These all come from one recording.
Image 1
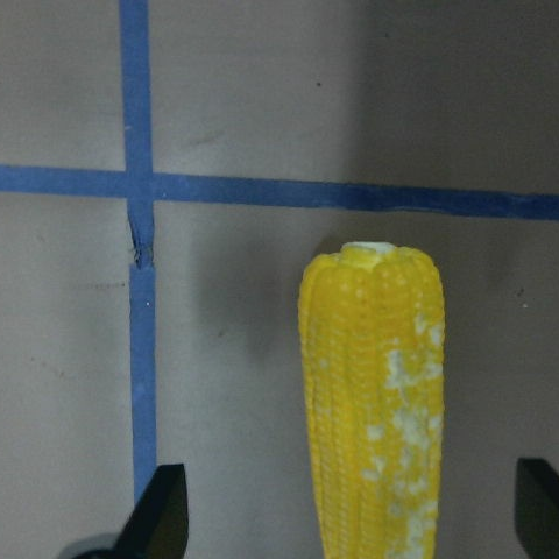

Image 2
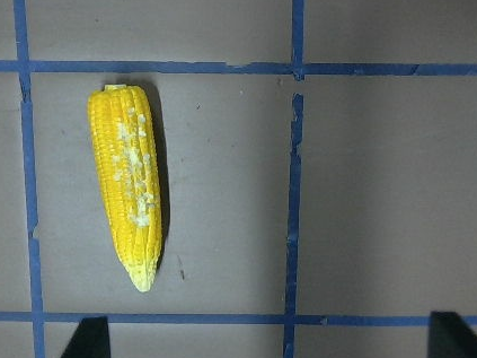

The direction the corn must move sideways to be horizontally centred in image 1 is left.
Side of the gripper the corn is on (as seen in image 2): left
